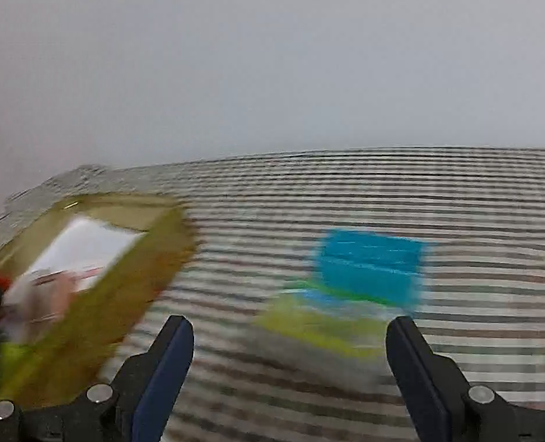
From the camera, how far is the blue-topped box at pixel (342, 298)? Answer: 20.7 centimetres
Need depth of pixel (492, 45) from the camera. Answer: 32.3 centimetres
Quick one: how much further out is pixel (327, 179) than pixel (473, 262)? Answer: 16.3 centimetres
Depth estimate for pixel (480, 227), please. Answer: 28.0 centimetres
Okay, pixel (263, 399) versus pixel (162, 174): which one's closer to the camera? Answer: pixel (263, 399)
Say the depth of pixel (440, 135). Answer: 40.8 centimetres
